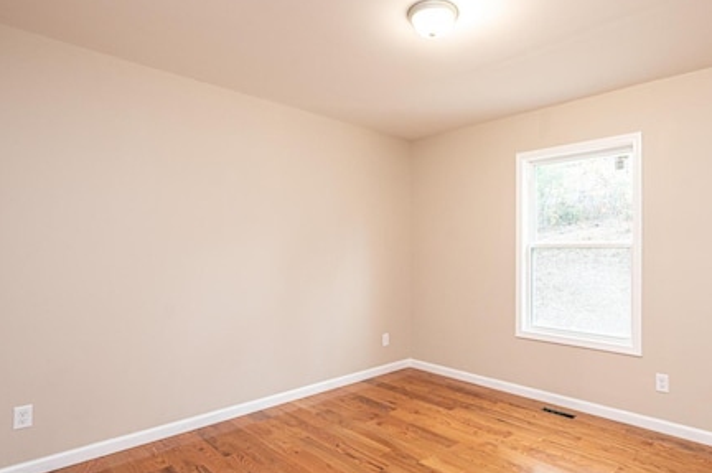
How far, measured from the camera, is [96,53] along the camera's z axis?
2993 mm

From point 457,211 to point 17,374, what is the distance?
3459 millimetres

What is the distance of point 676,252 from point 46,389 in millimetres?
4028

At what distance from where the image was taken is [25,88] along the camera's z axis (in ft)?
9.09

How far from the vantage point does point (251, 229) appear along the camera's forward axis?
3.65m

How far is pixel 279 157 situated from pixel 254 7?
5.05ft

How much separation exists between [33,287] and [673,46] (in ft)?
12.9

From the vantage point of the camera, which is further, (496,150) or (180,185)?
(496,150)

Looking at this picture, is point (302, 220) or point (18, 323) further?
point (302, 220)

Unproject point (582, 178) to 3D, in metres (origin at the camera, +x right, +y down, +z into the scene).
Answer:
(1.85, -0.47, 3.50)

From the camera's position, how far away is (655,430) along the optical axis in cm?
290

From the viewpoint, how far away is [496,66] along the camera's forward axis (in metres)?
2.92

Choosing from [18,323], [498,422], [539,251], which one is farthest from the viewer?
[539,251]

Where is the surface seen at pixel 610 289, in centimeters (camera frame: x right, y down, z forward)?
(198, 41, 330)

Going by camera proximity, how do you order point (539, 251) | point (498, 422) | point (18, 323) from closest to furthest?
1. point (18, 323)
2. point (498, 422)
3. point (539, 251)

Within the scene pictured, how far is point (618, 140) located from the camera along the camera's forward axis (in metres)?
3.17

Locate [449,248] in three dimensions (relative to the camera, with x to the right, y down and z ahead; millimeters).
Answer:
(948, 118, 4443)

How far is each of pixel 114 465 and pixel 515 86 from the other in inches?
141

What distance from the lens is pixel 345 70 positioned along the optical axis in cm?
310

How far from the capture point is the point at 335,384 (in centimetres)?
415

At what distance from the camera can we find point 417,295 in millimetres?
4781

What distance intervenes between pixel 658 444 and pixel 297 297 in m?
2.87

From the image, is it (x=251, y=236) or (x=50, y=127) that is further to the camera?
(x=251, y=236)
